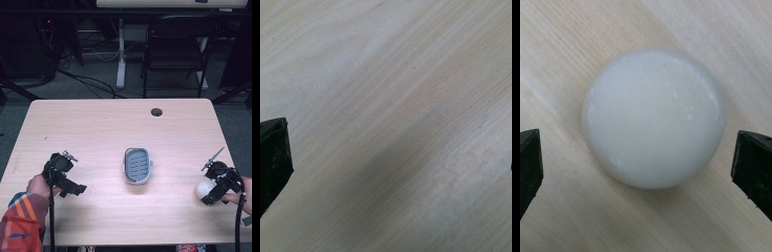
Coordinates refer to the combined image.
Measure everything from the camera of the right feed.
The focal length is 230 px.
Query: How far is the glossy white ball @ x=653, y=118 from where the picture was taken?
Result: 10.0 cm.
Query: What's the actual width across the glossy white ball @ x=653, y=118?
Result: 6.2 cm.
